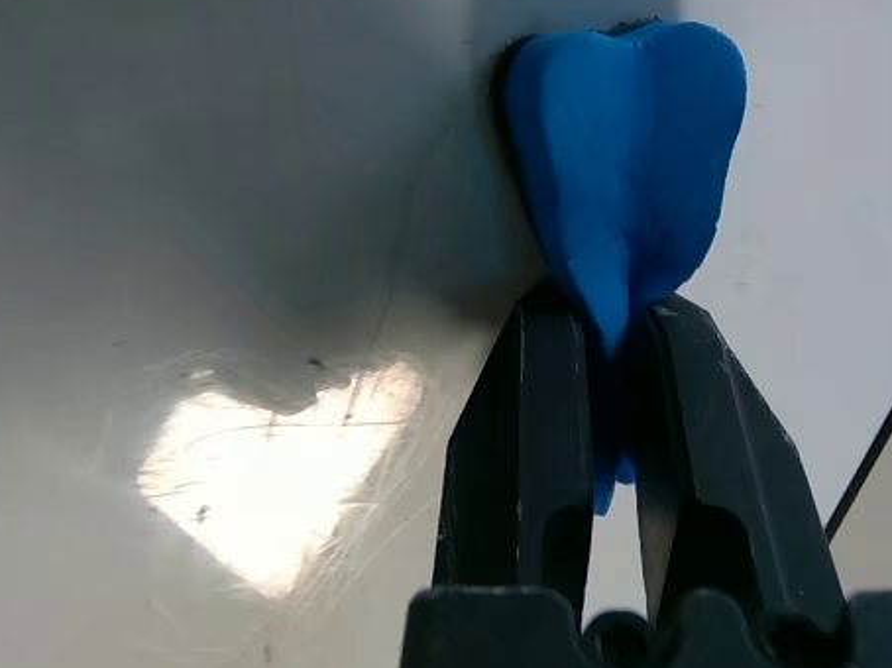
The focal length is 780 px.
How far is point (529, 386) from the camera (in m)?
0.097
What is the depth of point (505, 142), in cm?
12.6
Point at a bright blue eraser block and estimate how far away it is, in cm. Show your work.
Pixel: (623, 124)
Edges: (619, 36), (649, 305)
Apparent span = sqrt((649 - 619)**2 + (305 - 36)**2) = 271 px
Actual span ~ 3.9 cm
Distance from the camera = focal length * actual span / apparent span = 780 * 3.9 / 271 = 11.2 cm
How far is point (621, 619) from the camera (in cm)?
6.9
